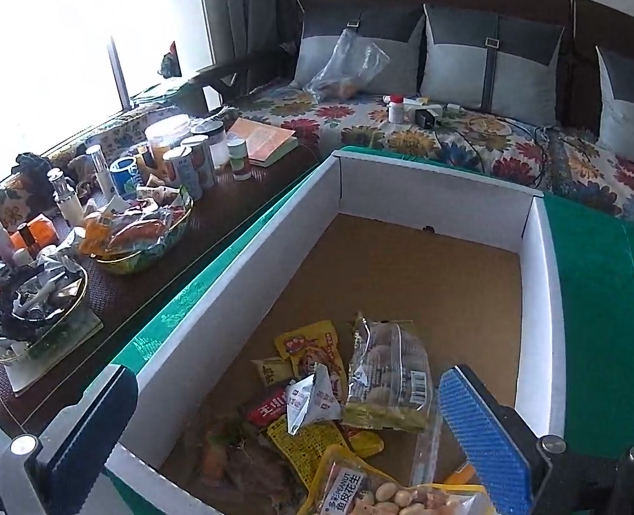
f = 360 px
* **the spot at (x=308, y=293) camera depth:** 17.6 in
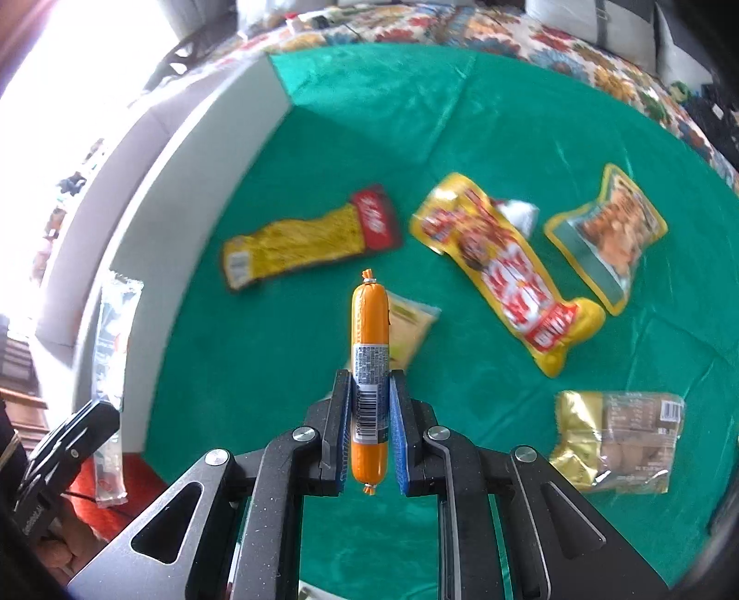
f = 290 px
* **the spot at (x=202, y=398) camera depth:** 8.5 in
